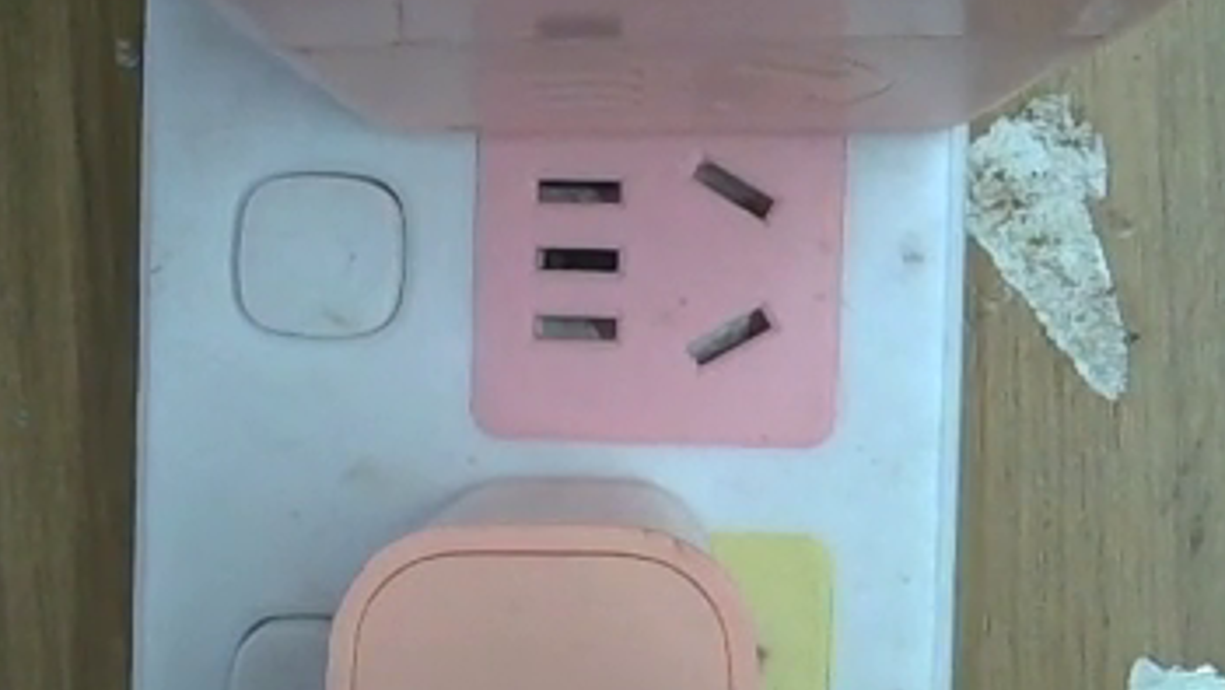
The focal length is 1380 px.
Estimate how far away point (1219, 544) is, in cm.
15.3
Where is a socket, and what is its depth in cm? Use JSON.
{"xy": [656, 274], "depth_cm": 12.6}
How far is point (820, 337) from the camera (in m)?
0.125
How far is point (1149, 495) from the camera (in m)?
0.153
